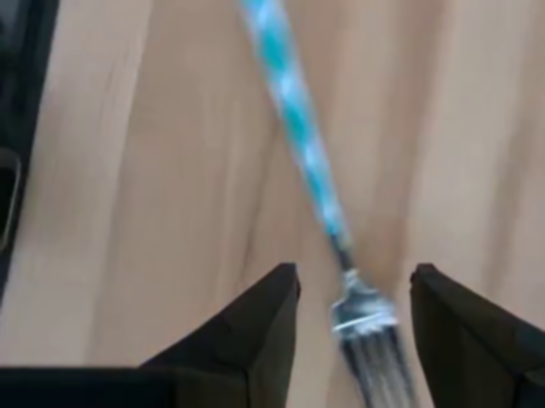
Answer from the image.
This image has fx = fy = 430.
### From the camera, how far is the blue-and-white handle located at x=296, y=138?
Somewhere near 7.9 inches.

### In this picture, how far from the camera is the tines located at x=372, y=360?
It's 7.6 inches away.

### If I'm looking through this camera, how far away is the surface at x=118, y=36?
Looks like 8.5 inches.

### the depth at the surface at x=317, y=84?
It's 8.0 inches away.

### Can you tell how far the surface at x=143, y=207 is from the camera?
That's 8.3 inches.

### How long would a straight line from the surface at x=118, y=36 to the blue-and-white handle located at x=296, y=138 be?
I'd say 4.0 inches.

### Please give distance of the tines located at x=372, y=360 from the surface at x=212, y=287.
3.3 inches

